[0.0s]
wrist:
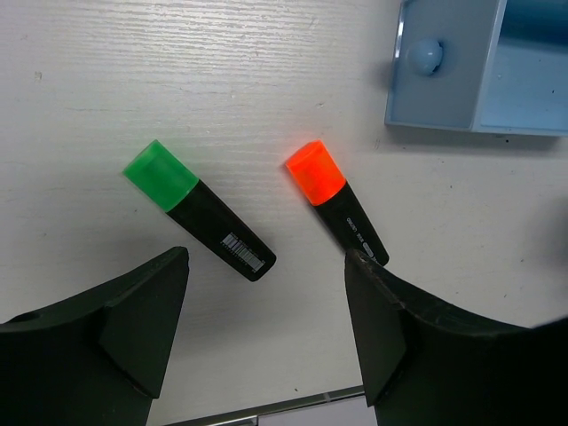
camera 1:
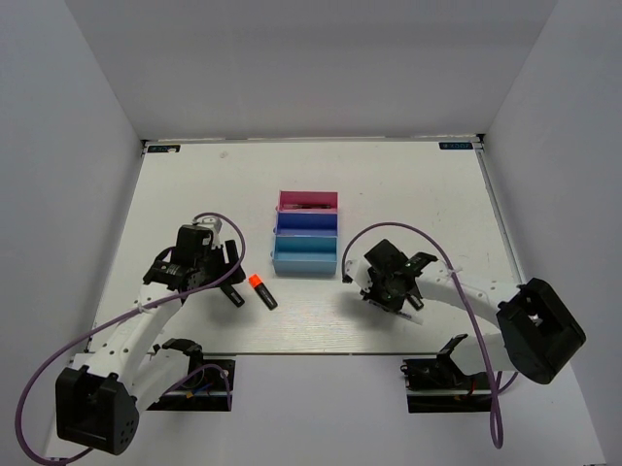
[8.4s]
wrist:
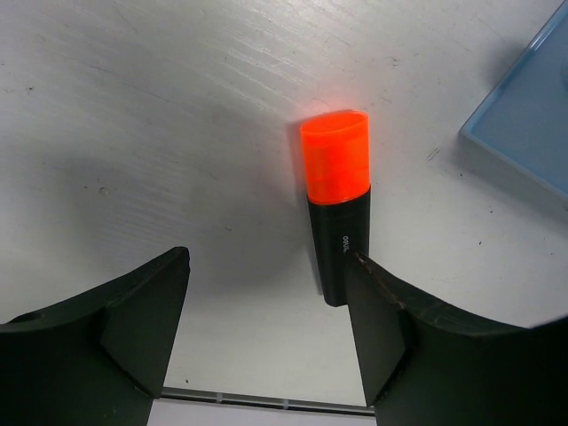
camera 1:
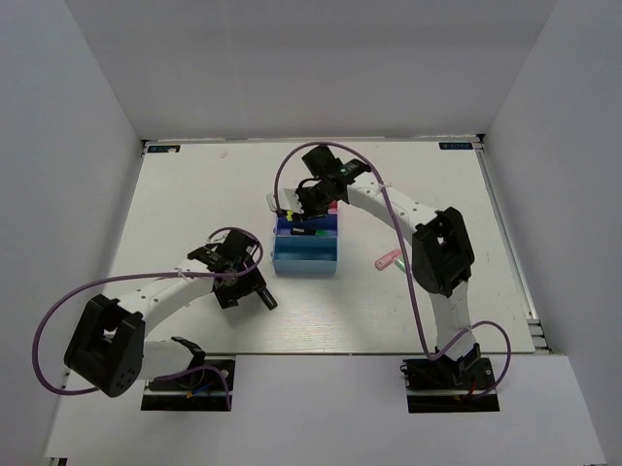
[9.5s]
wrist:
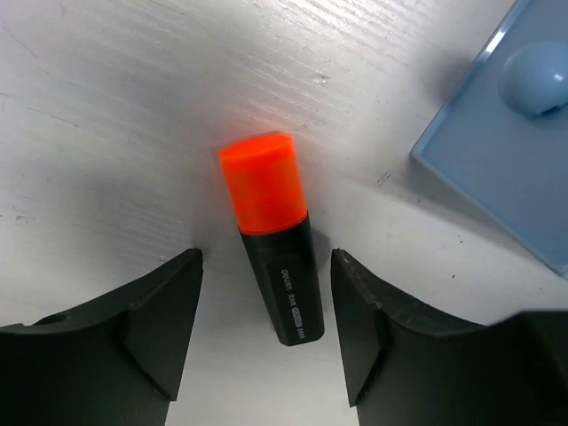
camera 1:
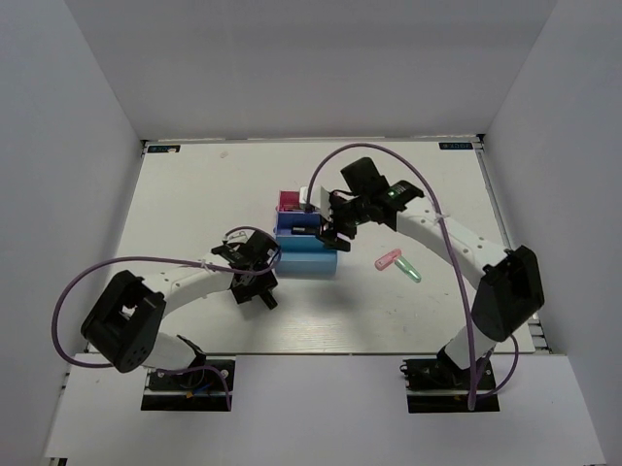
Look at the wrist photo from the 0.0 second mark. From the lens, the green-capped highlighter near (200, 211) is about 19.9 centimetres away.
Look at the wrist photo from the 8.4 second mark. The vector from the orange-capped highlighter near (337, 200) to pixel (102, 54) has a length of 9.8 centimetres.
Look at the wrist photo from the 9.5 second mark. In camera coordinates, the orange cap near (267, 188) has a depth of 12.0 centimetres.
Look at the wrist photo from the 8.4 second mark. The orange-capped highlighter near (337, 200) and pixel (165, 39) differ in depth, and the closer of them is pixel (165, 39).
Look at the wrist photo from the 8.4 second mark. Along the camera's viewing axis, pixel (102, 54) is 11.3 centimetres out.
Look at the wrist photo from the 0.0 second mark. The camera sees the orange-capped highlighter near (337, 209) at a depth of 22.1 centimetres.
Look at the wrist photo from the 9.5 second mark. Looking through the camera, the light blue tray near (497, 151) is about 10.2 centimetres away.
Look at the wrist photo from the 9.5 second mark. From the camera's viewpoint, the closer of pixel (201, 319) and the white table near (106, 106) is the white table near (106, 106).
